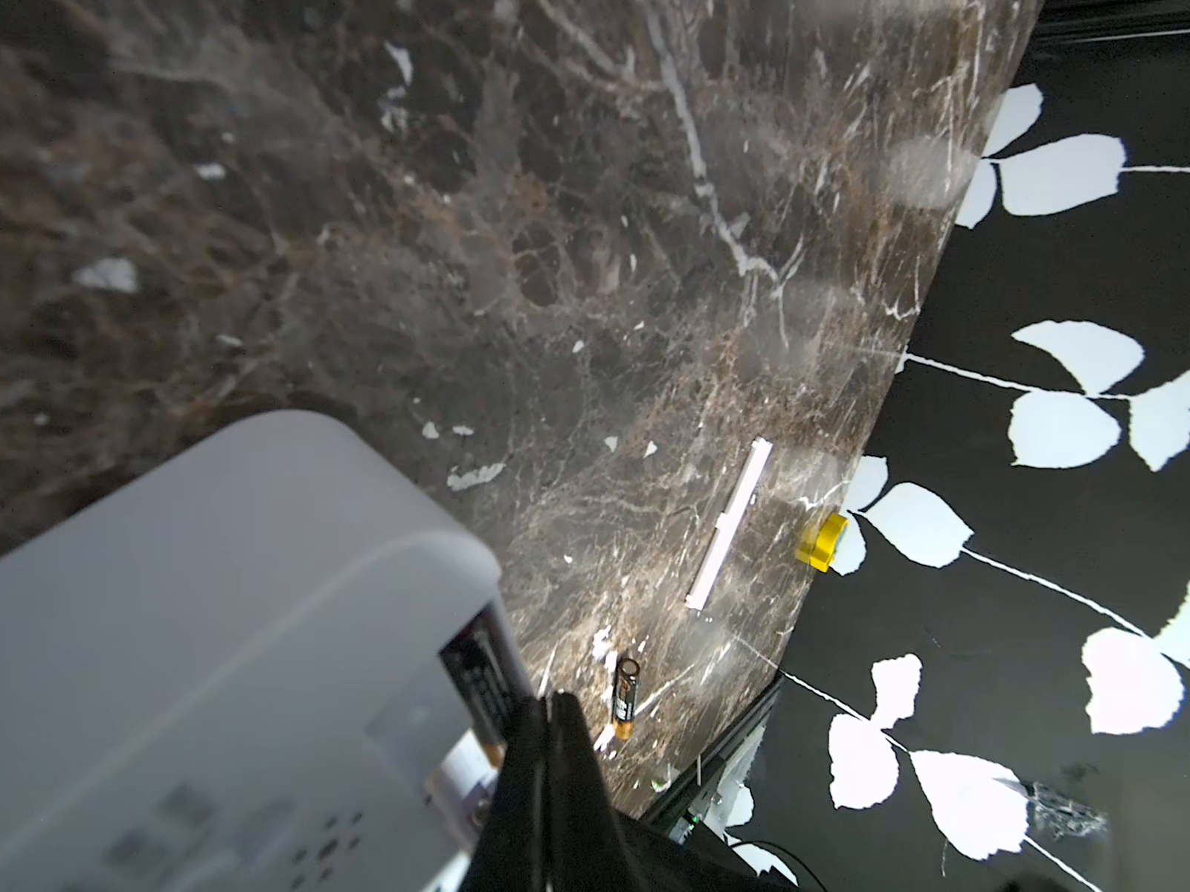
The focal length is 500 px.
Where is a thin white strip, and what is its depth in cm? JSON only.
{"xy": [753, 469], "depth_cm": 27.8}
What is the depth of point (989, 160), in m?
0.537
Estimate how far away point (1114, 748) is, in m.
0.469
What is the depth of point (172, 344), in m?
0.073
